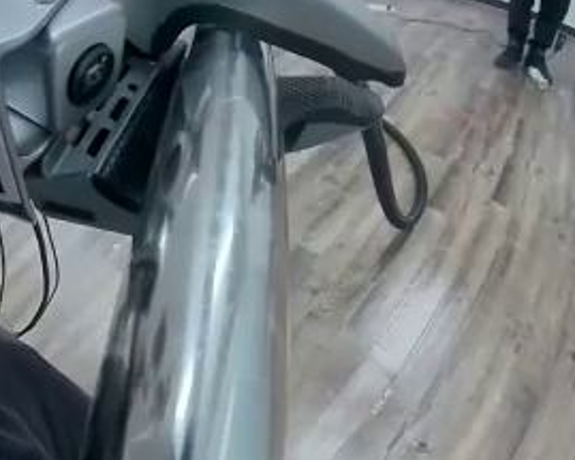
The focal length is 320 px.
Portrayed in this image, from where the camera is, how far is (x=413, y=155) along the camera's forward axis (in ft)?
4.650

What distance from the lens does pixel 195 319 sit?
67 millimetres

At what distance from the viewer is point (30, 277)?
1123 mm

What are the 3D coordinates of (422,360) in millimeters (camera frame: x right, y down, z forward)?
(387, 331, 881)

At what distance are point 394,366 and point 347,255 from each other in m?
0.381

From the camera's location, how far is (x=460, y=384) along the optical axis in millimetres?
836

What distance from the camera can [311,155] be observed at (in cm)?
145.3

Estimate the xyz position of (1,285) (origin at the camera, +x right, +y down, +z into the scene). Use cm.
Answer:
(-128.5, 18.0, 110.0)

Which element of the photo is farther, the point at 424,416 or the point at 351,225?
the point at 351,225

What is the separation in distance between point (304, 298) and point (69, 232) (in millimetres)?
1086

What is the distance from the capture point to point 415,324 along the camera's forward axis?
3.126 feet

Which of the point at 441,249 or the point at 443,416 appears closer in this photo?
the point at 443,416

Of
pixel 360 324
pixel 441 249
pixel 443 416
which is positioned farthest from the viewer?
pixel 441 249

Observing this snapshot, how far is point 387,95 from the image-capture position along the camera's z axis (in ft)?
5.735

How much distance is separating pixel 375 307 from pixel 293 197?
509mm

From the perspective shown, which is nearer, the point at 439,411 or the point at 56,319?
the point at 439,411

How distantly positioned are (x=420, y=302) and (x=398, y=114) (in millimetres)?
981

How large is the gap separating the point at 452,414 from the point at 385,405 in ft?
0.597

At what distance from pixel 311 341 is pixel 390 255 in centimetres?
39.4

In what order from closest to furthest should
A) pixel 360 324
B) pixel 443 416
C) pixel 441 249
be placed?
pixel 443 416
pixel 360 324
pixel 441 249

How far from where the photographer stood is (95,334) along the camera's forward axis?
93.3 cm

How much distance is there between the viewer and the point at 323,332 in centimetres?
93.5

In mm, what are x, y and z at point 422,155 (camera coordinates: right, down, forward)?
(553, -314, 1433)
